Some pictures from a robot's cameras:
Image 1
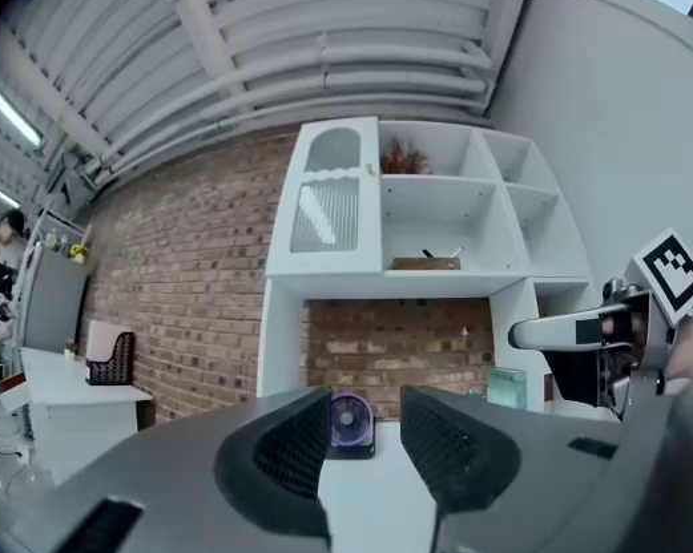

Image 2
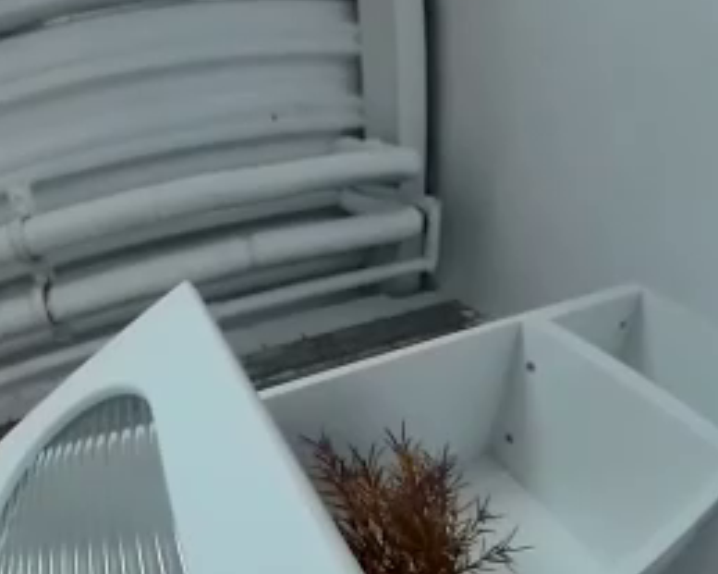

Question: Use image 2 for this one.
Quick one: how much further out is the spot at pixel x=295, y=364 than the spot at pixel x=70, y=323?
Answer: It's 224 mm farther away.

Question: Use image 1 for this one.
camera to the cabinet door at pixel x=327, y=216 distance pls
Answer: Roughly 549 mm.

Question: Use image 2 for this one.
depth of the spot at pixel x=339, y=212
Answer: Estimated at 1529 mm.

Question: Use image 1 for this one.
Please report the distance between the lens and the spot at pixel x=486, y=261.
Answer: Somewhere near 623 mm.

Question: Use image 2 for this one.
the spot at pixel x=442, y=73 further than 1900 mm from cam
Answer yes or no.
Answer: No.

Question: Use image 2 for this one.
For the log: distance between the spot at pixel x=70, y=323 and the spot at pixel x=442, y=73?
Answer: Estimated: 1243 mm.

